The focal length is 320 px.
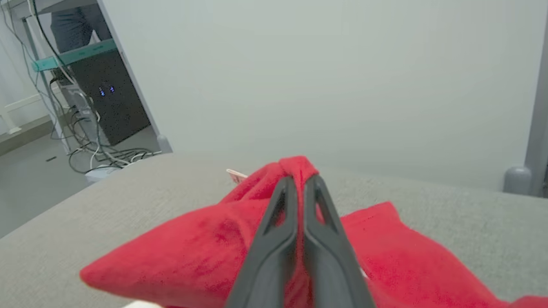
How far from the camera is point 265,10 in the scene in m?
0.64

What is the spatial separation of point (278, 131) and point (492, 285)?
1.988 ft

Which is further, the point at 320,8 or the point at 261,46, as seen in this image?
the point at 261,46

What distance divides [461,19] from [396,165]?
0.938 ft

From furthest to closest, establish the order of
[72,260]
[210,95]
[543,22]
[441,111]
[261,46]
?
[210,95]
[261,46]
[441,111]
[543,22]
[72,260]

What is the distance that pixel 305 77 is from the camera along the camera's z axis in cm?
65.6

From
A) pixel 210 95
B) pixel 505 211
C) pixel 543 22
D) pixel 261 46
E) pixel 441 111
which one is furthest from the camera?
pixel 210 95

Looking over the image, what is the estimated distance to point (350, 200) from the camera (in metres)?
0.32

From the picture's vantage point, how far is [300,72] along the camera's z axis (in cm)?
65.6

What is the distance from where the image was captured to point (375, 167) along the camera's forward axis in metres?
0.66

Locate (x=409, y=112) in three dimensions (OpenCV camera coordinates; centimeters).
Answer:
(24.7, -7.7, 56.7)

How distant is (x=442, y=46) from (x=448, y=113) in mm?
113

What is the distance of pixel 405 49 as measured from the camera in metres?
0.52

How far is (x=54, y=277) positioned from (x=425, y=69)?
0.57 m

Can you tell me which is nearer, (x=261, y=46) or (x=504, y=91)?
(x=504, y=91)

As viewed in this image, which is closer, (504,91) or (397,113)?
(504,91)

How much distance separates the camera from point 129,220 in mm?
392

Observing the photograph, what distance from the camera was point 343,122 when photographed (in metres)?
0.66

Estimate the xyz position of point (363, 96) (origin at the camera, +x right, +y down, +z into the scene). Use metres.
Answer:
(0.172, -0.112, 0.603)

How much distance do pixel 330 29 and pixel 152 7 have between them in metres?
0.47

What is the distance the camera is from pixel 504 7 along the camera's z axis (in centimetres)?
42.1

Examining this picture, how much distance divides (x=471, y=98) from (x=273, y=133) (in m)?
0.43

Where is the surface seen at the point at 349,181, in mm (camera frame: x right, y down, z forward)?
(88, 32, 367)
